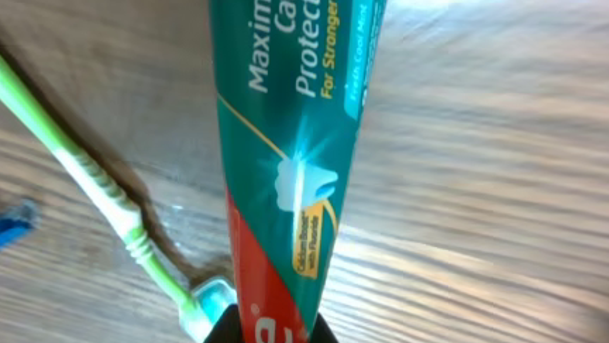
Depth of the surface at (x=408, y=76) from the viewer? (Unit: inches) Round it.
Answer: 6 inches.
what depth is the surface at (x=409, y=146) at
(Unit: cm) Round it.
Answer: 16 centimeters.
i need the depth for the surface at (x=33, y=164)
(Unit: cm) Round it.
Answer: 16 centimeters.
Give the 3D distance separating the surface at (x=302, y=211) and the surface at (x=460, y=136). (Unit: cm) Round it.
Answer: 11 centimeters.
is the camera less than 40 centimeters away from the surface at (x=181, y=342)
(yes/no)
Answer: Yes.
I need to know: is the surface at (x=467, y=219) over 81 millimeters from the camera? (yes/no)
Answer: Yes.
